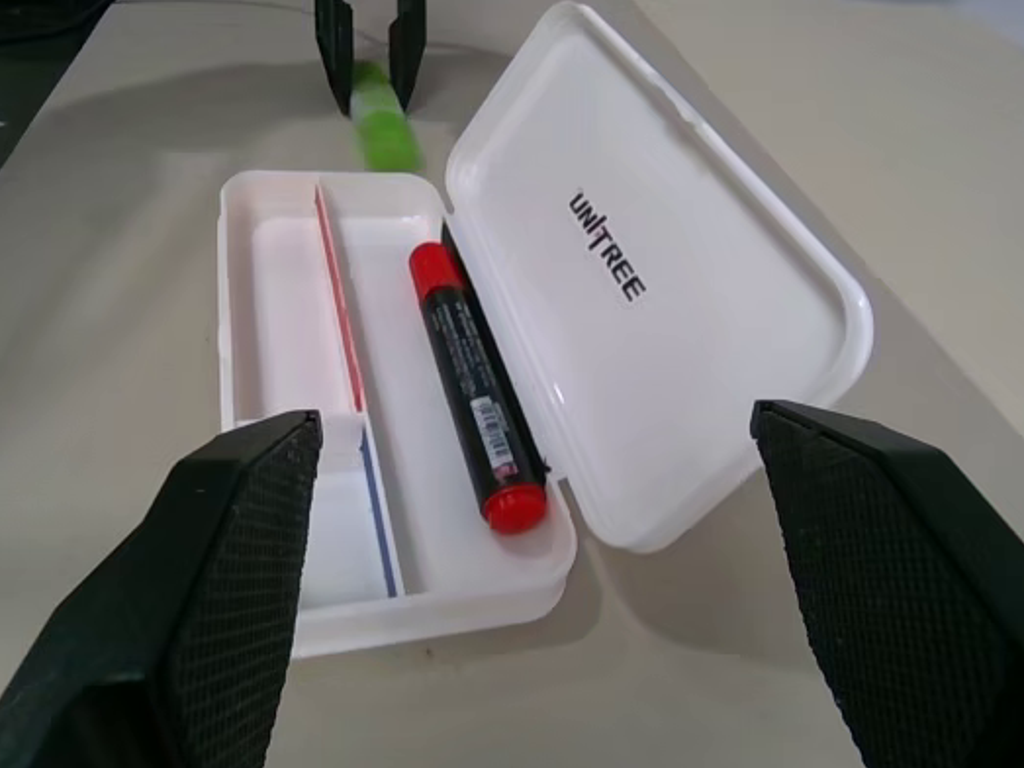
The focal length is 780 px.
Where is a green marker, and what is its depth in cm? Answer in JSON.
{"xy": [386, 142], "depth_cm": 36.8}
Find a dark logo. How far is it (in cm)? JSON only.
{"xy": [592, 220], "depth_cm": 24.5}
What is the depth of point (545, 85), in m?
0.28
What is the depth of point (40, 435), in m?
0.23
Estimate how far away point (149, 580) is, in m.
0.06
